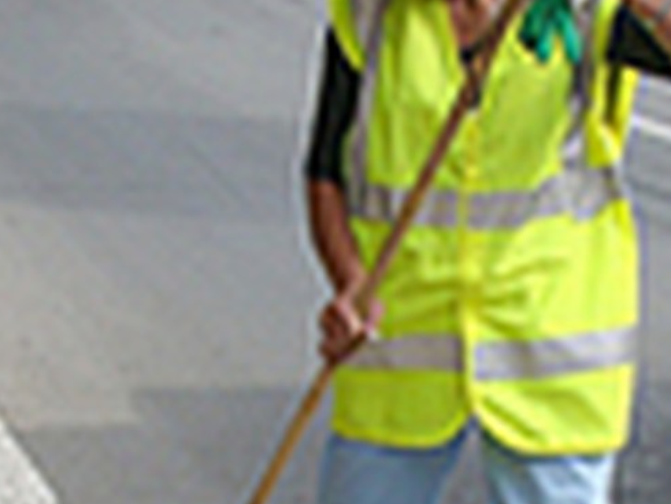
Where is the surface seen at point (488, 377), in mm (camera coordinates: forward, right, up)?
(5082, 248, -204)

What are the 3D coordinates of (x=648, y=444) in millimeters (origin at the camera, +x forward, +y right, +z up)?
(8627, 866, -532)

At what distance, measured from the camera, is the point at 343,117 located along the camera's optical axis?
5.23 meters

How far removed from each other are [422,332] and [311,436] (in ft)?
12.4

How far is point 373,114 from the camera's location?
5155 mm

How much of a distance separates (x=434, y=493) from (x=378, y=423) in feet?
0.60

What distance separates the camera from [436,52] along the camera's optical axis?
5075 mm

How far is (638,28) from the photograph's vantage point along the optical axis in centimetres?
491

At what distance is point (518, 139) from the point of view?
5028 mm

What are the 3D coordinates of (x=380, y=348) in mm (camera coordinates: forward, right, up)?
(5181, 74, -160)

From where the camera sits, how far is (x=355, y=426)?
5274mm

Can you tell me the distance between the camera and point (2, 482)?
8202mm

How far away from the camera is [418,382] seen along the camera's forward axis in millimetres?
5166

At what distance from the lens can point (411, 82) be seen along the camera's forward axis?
5.09 m

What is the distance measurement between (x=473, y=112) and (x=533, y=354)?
402mm

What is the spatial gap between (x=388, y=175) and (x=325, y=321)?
268 millimetres

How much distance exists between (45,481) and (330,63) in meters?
3.22

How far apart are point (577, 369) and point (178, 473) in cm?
346
